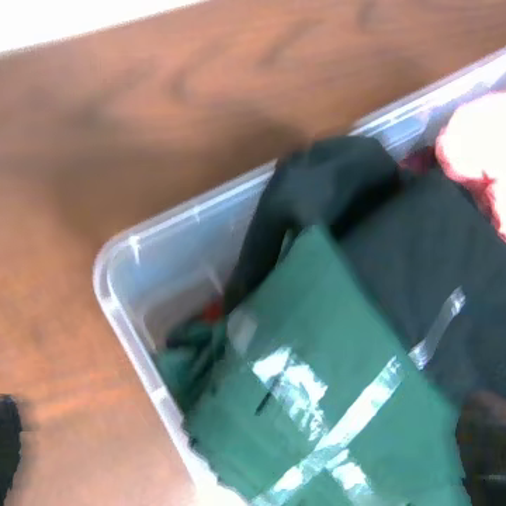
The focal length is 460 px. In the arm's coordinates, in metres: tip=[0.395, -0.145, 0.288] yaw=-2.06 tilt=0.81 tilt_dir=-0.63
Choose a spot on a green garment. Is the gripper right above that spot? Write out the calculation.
Green garment: pixel (304, 394)
Where the gripper would land: (179, 415)
Error right in the image: about 0.066 m
Error up in the image: about 0.012 m
Image right, in the arm's axes = (cos(yaw), sin(yaw)) = (cos(-2.06), sin(-2.06)) = (-0.470, -0.883)
Image up, in the arm's axes = (-sin(yaw), cos(yaw)) = (0.883, -0.470)
Move = error right * image right + error up * image up = 0.066 * (-0.470, -0.883) + 0.012 * (0.883, -0.470) = (-0.020, -0.064) m
Goal = tip + move = (0.395, -0.145) + (-0.020, -0.064) = (0.375, -0.209) m
Length of the move = sqrt((-0.020)^2 + (-0.064)^2) = 0.067 m
Lined up (within 0.02 m)? 0.067 >= 0.02, so no
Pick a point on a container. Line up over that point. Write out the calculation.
Container: pixel (163, 266)
Where the gripper would land: (179, 415)
Error right in the image: about -0.013 m
Error up in the image: about 0.102 m
Image right, in the arm's axes = (cos(yaw), sin(yaw)) = (cos(-2.06), sin(-2.06)) = (-0.470, -0.883)
Image up, in the arm's axes = (-sin(yaw), cos(yaw)) = (0.883, -0.470)
Move = error right * image right + error up * image up = -0.013 * (-0.470, -0.883) + 0.102 * (0.883, -0.470) = (0.096, -0.036) m
Goal = tip + move = (0.395, -0.145) + (0.096, -0.036) = (0.491, -0.181) m
Length of the move = sqrt(0.096^2 + (-0.036)^2) = 0.103 m
Lined up already (within 0.02 m)? 0.103 >= 0.02, so no
